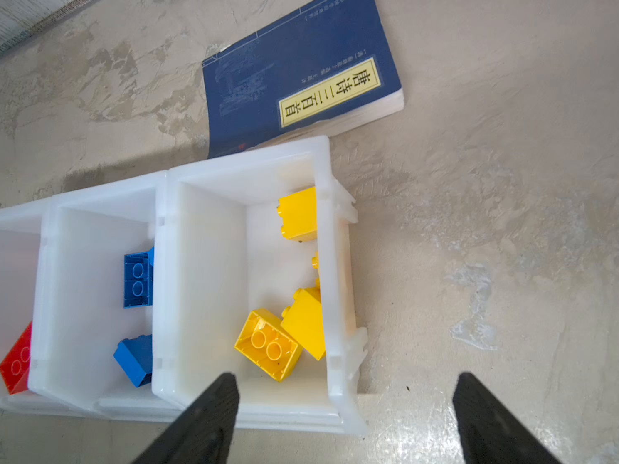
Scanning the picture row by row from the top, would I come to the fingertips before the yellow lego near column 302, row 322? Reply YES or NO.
NO.

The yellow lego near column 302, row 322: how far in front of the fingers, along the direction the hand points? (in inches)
I'd say 3.8 inches.

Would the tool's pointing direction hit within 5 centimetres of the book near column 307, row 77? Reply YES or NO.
NO

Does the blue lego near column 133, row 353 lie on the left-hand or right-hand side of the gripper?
left

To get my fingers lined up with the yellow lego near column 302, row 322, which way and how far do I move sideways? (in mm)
Probably 31 millimetres left.

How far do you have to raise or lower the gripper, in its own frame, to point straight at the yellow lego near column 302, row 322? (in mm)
It's 62 millimetres down.

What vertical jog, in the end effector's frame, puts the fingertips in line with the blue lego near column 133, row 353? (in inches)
Shift 4.5 inches down.

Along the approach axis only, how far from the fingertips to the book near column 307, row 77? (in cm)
Around 22.6 centimetres to go.

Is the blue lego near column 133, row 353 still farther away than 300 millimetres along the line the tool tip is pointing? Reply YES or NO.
NO

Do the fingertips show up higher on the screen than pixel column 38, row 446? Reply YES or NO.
YES.

